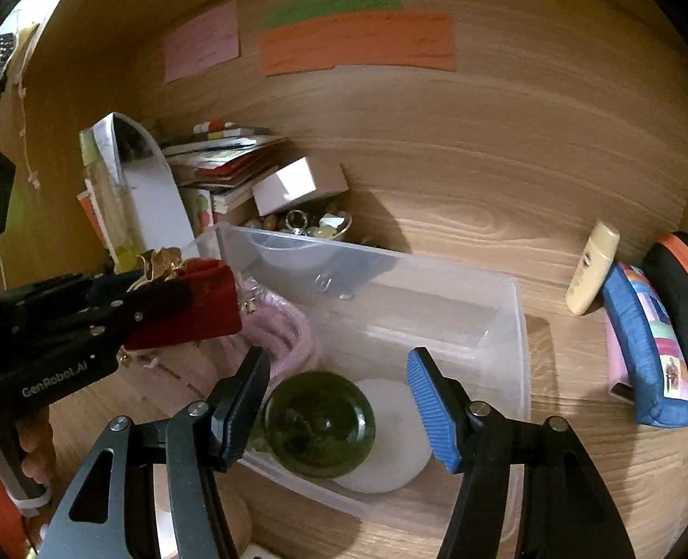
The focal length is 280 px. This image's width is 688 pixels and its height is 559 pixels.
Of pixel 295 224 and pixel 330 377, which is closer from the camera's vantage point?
pixel 330 377

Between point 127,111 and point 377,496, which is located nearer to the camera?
point 377,496

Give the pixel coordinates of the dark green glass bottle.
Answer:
(318, 424)

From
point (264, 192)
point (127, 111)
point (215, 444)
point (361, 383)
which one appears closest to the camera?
point (215, 444)

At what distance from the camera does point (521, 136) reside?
203 millimetres

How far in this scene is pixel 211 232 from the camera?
9.13 inches

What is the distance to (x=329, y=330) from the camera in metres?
0.239

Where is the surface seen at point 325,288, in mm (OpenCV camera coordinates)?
(-16, 8, 251)

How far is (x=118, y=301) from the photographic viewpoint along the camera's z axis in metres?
0.101

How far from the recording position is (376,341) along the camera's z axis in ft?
0.744

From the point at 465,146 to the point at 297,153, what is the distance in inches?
7.16

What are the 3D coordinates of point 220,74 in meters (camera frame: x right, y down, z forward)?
(-0.152, -0.257, 0.260)

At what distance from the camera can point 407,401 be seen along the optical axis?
13.4cm

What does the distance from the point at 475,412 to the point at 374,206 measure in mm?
263

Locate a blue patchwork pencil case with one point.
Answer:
[648,346]

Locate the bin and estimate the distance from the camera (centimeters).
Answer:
[520,327], 13.4 centimeters

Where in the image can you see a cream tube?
[591,268]

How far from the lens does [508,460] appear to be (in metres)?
0.051

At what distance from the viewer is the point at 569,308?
0.236 m

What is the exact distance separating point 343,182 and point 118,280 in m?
0.234

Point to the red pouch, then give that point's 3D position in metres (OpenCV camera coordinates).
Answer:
[194, 304], at (-0.083, 0.014, 0.142)

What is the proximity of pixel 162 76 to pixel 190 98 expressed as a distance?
8.0cm
